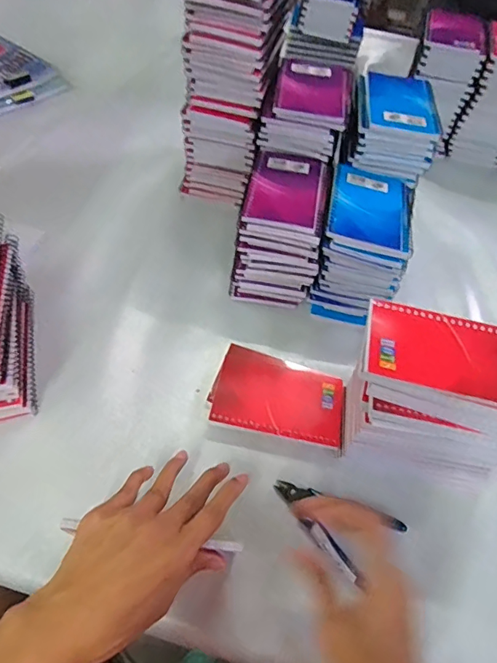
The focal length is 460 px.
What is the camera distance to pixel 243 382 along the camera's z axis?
0.480 m

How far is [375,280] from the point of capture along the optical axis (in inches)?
20.96

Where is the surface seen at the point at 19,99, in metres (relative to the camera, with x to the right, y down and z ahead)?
(-0.388, -0.392, 0.777)

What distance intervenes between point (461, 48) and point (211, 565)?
775 millimetres

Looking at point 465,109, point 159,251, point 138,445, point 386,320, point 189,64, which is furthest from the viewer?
point 465,109

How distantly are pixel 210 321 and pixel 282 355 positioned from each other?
94 mm

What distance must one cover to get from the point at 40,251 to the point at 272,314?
30.8 centimetres

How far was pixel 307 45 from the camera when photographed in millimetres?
826

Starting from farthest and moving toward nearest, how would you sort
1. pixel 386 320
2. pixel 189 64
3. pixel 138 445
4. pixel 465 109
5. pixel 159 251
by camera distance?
1. pixel 465 109
2. pixel 159 251
3. pixel 189 64
4. pixel 138 445
5. pixel 386 320

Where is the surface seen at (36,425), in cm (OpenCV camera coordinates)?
(-20.7, 9.2, 44.8)

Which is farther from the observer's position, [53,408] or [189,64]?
[189,64]

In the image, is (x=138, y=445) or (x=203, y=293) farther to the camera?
(x=203, y=293)

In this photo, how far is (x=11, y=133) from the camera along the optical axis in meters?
0.741

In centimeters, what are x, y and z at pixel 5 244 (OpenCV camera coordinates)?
(-23.1, -8.3, 43.5)

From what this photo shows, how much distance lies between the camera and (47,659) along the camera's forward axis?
0.863 feet

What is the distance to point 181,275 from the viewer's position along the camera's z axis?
0.584 m

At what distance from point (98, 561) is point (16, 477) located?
175 millimetres

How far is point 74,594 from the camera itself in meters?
0.278

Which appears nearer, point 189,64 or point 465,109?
point 189,64

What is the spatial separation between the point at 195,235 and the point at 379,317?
1.059 feet

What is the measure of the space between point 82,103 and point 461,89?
0.634 metres

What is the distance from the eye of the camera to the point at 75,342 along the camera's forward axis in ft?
1.684

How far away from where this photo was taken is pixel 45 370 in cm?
48.3
